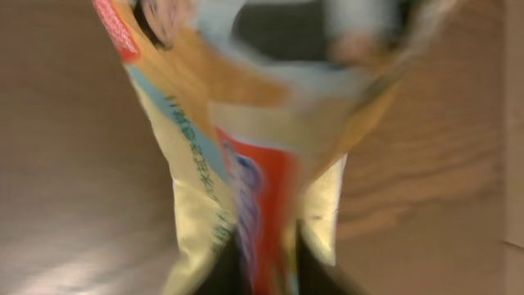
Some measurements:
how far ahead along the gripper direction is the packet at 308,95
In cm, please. 14.8
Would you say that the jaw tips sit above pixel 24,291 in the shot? yes
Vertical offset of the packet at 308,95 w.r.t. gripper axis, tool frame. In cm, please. up 1.8
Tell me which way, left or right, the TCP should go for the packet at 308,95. right
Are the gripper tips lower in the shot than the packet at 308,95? yes
